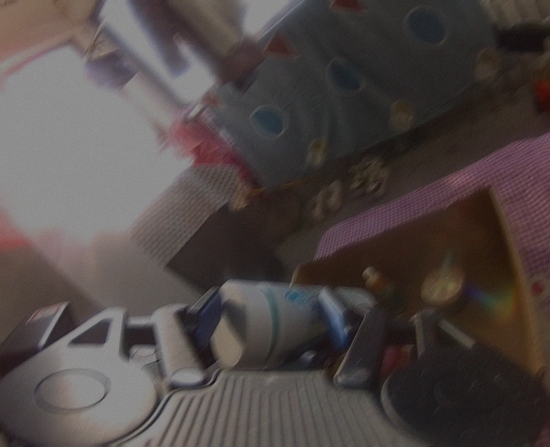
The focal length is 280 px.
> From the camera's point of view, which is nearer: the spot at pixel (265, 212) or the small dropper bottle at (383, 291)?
The small dropper bottle at (383, 291)
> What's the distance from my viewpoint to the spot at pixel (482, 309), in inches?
~10.7 inches
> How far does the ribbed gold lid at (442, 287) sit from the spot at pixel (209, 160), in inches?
~70.9 inches
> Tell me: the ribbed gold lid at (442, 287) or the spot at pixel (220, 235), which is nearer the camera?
The ribbed gold lid at (442, 287)
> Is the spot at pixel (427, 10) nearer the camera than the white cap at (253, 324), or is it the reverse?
The white cap at (253, 324)
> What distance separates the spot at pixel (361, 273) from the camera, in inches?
~15.9 inches
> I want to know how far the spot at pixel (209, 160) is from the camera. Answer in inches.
~74.8 inches
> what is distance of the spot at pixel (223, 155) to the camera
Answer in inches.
~76.8 inches
